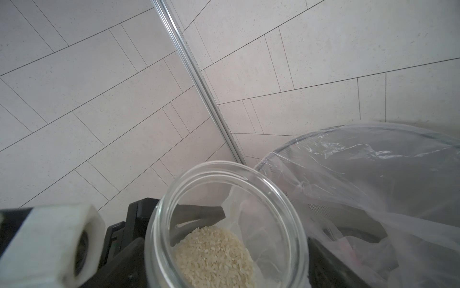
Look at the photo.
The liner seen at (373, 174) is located 0.271 m from the end effector's fingertips.
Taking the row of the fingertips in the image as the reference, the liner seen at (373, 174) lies above it.
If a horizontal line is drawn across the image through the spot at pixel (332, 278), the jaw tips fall above it.
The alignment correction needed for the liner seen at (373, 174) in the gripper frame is 0.226 m to the right and 0.048 m down.
